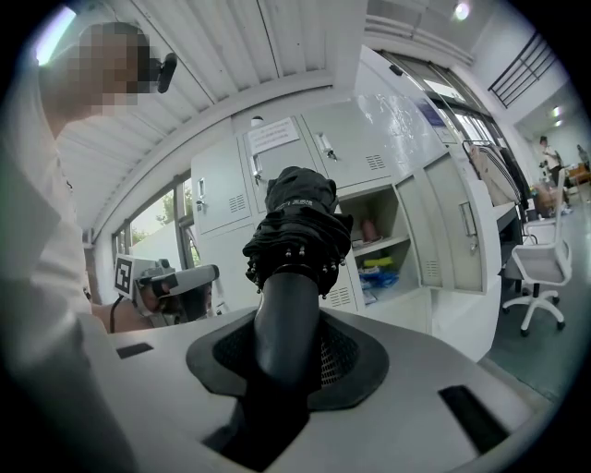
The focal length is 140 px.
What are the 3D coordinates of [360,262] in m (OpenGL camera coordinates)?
(0.384, -0.161, -0.748)

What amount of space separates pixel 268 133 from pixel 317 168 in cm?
29.9

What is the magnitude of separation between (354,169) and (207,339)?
602mm

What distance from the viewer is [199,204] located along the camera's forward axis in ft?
1.809

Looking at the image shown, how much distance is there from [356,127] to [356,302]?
72.8 centimetres

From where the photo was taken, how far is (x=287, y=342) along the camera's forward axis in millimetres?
68

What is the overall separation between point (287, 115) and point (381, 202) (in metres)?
0.656

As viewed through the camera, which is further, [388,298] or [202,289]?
[388,298]

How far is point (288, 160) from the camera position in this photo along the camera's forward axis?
529 millimetres

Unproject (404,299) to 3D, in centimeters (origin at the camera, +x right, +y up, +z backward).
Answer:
(42.3, -25.0, -42.4)

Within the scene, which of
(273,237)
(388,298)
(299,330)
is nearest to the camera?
(299,330)

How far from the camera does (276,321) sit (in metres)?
0.076

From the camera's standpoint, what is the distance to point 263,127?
56.1cm

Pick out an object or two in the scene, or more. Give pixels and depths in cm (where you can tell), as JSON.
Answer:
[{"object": "bunched canopy", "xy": [296, 227]}, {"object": "open locker", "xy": [382, 245], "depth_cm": 49.9}]

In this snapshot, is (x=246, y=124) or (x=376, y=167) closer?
(x=376, y=167)

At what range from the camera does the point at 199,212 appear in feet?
1.866

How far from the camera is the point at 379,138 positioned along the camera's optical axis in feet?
1.593

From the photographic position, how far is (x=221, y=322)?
0.071m
